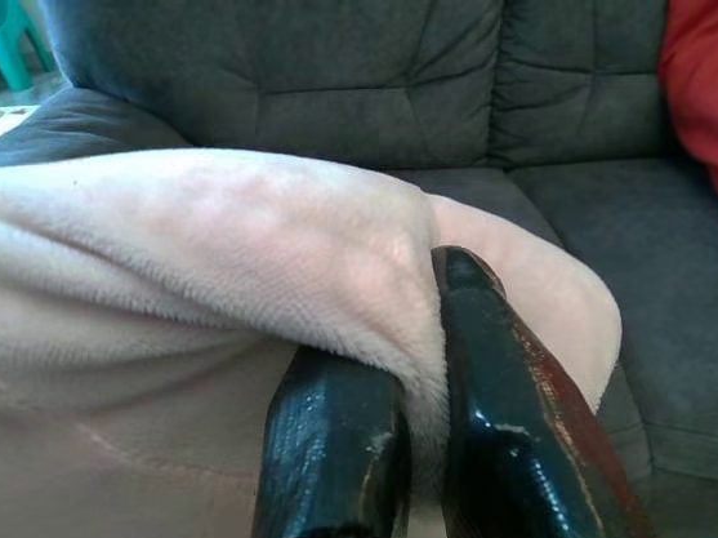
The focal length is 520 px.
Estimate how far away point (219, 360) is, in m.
0.073
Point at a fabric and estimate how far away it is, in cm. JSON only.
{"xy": [359, 83], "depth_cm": 79.4}
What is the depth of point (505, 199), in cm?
76.6
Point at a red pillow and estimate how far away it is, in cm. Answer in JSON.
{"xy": [705, 52], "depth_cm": 75.4}
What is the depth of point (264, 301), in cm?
6.2
